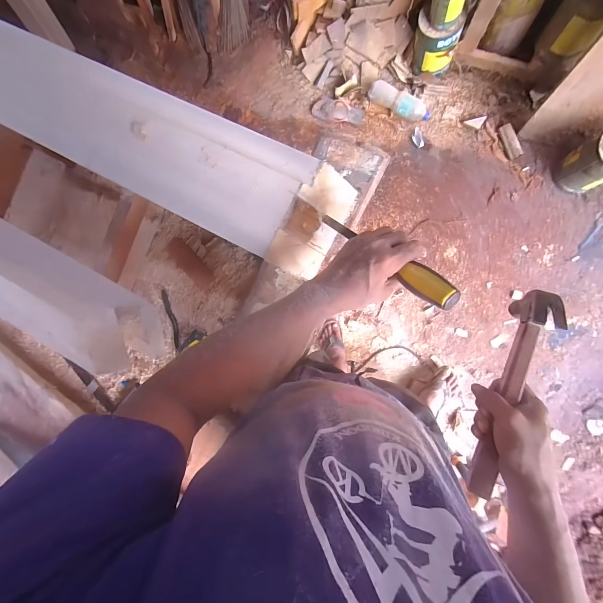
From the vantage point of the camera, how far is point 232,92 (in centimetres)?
143.6

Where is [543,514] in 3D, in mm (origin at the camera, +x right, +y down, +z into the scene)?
(255, 225, 296)

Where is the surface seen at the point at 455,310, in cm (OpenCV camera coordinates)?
(67.9, 4.0, 123.5)

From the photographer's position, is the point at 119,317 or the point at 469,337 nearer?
the point at 119,317

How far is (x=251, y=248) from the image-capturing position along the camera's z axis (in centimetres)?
43.7

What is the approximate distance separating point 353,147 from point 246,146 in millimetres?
182

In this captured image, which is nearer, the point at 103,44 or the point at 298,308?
the point at 298,308

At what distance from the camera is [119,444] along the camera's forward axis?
204mm

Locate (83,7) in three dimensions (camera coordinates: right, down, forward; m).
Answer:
(-1.150, -1.553, 1.481)

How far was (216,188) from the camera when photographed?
44.2 cm

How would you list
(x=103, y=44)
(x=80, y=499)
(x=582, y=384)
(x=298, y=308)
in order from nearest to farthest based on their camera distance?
(x=80, y=499) < (x=298, y=308) < (x=582, y=384) < (x=103, y=44)

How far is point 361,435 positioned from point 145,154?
1.728 ft

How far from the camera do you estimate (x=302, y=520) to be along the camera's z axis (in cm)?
16.4

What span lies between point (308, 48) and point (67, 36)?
4.743 ft

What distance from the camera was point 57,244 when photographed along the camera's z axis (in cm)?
149.3

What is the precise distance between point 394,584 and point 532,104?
5.727ft

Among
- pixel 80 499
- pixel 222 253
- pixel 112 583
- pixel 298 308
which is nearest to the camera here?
pixel 112 583

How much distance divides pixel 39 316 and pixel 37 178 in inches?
65.57

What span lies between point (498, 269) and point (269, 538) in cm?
140.3

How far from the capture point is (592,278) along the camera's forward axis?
117.4 cm

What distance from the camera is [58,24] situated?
156.0 cm

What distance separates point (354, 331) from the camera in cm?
128.7

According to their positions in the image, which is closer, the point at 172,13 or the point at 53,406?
the point at 53,406
